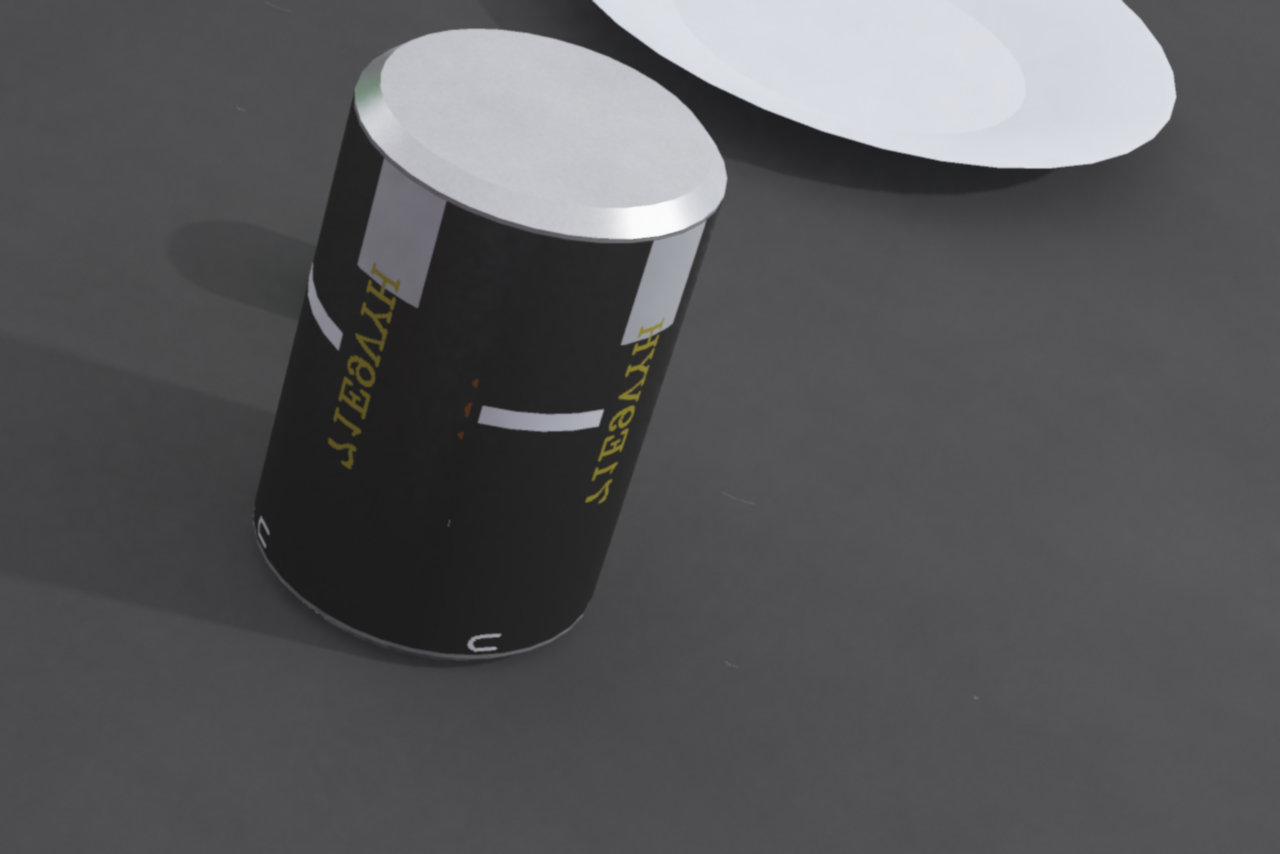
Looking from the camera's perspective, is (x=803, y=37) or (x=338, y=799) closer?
(x=338, y=799)

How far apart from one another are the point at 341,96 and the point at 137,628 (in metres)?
0.238

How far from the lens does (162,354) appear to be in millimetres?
657

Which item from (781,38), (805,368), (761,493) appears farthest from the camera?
(781,38)

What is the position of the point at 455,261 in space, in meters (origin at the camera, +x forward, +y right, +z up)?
(0.540, -0.034, 0.031)

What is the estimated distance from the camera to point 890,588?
2.161 ft

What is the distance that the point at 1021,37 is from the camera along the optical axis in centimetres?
91.3

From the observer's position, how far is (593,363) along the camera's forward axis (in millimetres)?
555

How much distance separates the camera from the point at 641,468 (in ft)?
2.203

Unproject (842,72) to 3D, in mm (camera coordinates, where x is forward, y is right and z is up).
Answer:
(863, 60, 105)

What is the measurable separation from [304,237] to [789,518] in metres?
0.142

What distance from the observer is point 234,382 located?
0.656 m

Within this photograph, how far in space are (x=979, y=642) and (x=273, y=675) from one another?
16.6 centimetres

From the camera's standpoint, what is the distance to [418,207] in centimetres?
53.9

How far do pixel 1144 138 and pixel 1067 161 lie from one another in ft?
0.125

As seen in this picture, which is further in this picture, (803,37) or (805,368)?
(803,37)

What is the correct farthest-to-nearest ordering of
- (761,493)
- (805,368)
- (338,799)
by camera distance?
(805,368)
(761,493)
(338,799)

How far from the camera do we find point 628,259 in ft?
1.780

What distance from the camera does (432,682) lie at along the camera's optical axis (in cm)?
58.8

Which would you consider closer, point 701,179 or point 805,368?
point 701,179

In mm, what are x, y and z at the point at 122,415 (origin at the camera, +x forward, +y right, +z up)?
(634, -113, 2)

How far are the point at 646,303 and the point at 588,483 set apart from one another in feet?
0.142

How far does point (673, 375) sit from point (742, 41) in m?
0.186
